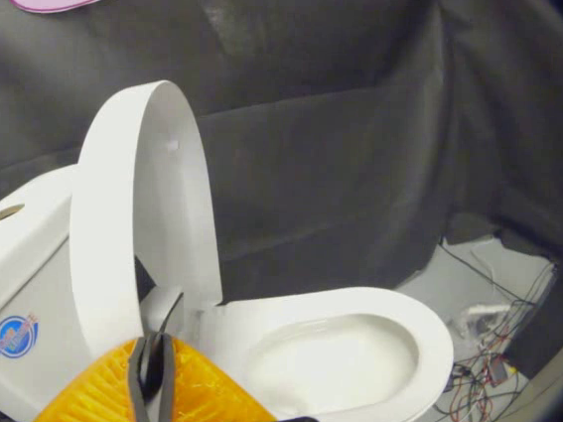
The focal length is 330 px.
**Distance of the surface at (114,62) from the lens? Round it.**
20in

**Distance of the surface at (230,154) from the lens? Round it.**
28in

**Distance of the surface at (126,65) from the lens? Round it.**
21in

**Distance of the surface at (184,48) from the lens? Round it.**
22in

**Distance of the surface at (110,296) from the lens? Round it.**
5in

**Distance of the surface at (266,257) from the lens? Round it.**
33in

